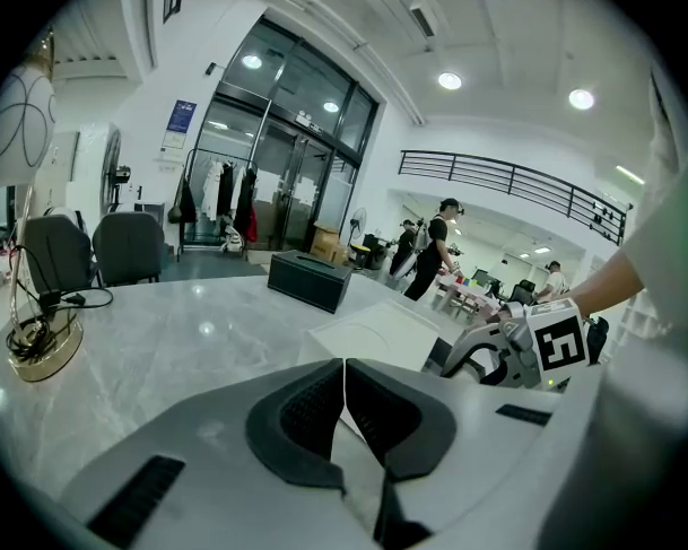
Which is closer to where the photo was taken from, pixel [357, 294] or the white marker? Not found.
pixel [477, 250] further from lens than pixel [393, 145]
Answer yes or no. Yes.
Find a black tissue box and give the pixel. [308, 280]
